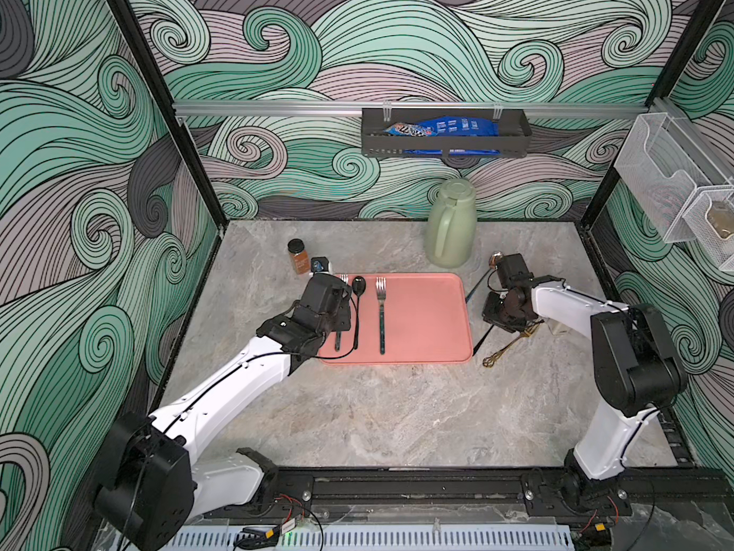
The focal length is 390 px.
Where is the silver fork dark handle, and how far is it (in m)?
(381, 282), 1.058 m
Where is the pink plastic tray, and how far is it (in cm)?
(416, 318), 99.4 cm
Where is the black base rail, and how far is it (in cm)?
(337, 495), 75.9 cm
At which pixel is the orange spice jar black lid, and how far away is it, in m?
(296, 245), 1.040 m
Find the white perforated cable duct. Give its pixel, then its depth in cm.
(191, 536), 70.8 cm
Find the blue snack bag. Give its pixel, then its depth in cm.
(442, 126), 94.5 cm
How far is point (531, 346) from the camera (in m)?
0.963
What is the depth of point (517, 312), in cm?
80.7
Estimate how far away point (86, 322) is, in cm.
71.9
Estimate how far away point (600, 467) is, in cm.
61.5
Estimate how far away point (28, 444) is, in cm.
60.3
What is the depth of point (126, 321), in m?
0.833
